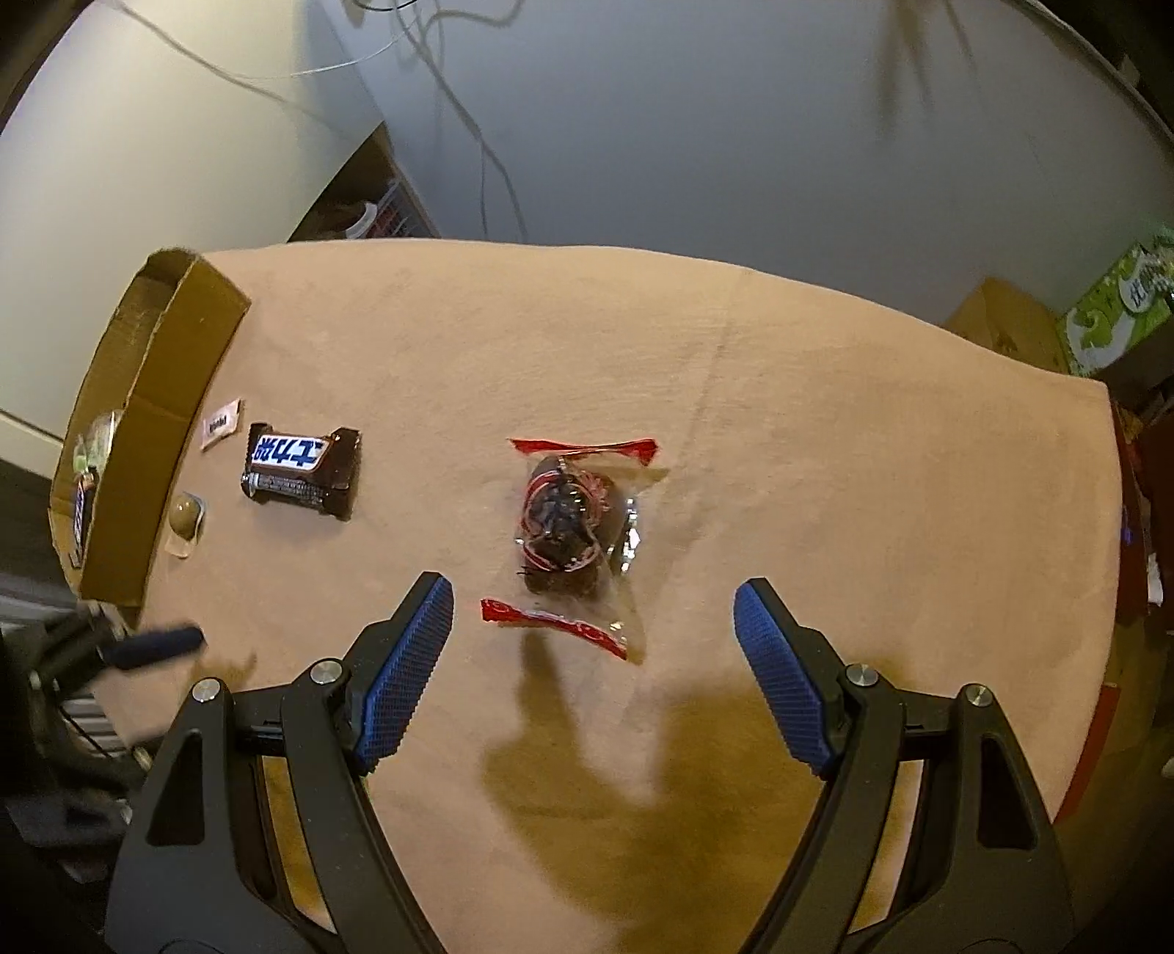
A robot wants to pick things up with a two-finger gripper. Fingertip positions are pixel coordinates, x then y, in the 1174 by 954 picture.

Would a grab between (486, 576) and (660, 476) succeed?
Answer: Yes

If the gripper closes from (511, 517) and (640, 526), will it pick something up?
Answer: Yes

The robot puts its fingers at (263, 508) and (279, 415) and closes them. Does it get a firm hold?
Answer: Yes

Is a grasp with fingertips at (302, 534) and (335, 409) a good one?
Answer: Yes

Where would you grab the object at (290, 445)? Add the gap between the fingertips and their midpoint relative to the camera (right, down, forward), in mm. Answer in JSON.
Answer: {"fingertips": [[285, 518], [306, 420]], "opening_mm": 52, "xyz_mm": [-148, 2, 194]}

